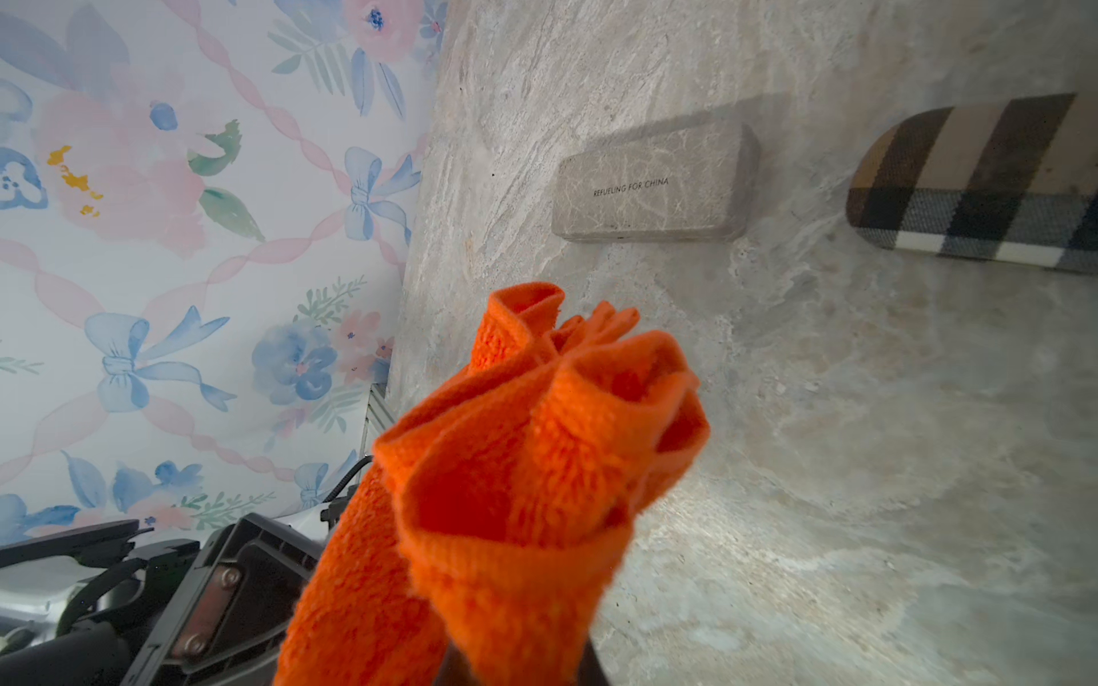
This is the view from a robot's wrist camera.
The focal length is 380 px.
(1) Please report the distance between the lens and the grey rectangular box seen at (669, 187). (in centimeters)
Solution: 27 cm
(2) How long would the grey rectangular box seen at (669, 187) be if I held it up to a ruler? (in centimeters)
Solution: 16 cm
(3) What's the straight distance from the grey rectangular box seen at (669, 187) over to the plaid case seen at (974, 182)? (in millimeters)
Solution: 145 mm
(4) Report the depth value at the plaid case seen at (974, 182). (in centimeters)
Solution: 16 cm
